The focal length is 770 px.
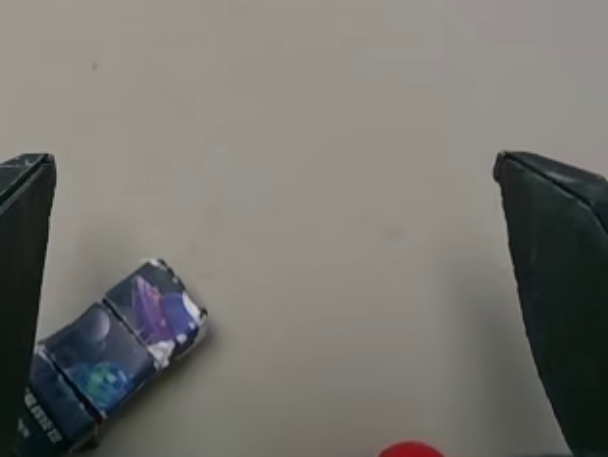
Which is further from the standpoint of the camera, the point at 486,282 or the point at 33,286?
the point at 486,282

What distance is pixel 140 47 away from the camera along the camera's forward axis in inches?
6.76

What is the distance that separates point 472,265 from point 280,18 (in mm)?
74

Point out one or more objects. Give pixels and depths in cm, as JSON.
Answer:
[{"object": "small dark block", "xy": [107, 364], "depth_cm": 13.1}]

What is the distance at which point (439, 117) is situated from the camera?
0.622 ft

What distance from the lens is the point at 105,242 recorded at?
0.507 feet

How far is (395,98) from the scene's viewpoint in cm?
18.7

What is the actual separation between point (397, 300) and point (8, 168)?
0.09 metres

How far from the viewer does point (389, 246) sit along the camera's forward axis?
0.17 meters

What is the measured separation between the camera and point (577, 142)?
19.9 cm

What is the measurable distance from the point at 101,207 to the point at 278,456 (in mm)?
60

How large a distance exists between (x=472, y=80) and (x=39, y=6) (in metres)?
0.11

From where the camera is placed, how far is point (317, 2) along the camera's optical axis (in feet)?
0.63

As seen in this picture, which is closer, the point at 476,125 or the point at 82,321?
the point at 82,321

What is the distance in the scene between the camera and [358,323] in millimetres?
165

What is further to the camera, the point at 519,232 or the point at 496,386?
the point at 496,386

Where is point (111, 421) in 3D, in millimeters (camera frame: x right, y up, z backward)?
(-35, -35, -142)

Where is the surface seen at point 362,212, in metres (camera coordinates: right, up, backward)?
(0.013, 0.004, -0.174)
